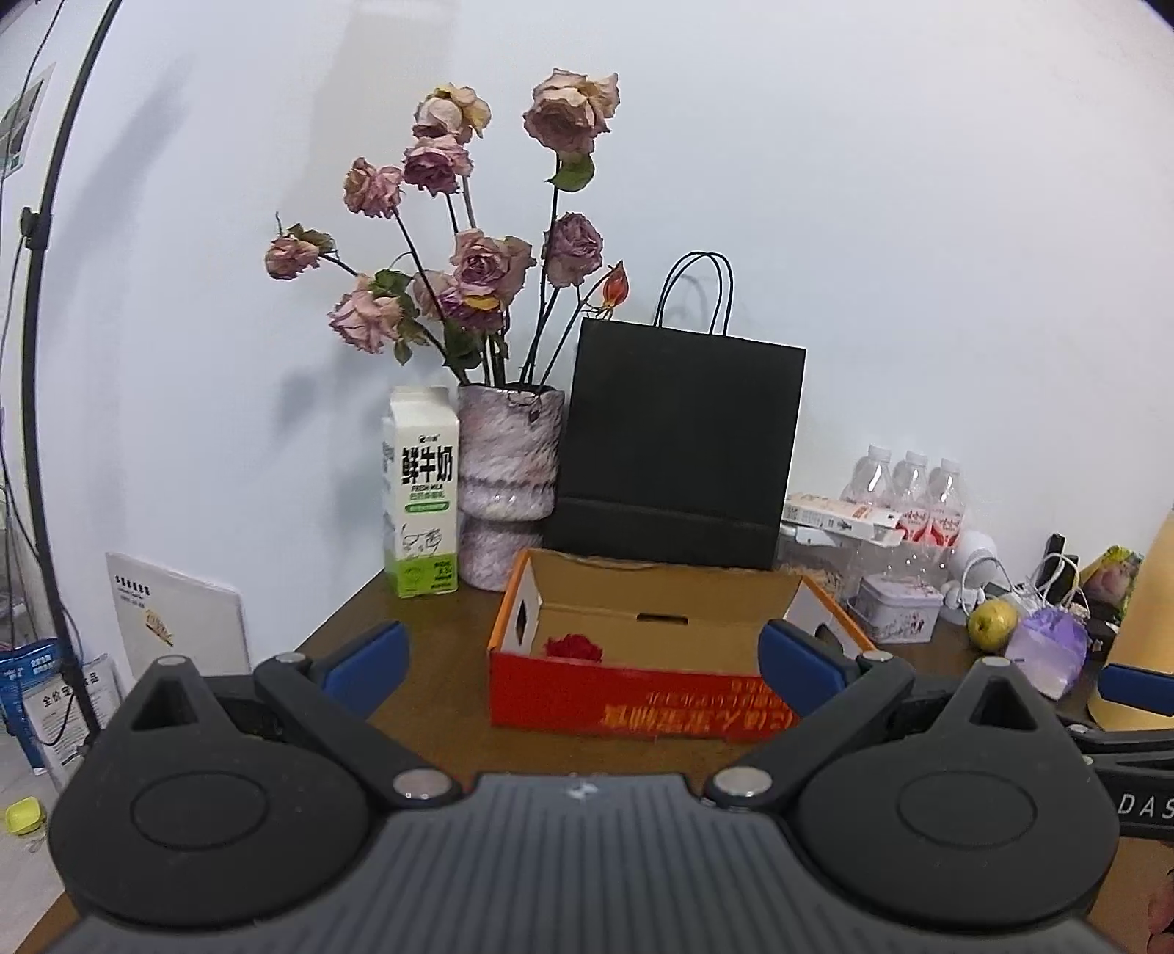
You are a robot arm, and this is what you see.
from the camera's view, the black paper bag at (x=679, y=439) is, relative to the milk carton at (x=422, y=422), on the right.
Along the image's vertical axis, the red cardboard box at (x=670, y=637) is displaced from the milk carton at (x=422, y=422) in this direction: down.
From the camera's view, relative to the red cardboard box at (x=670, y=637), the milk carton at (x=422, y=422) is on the left.
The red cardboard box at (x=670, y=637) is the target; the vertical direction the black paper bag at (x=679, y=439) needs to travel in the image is down.
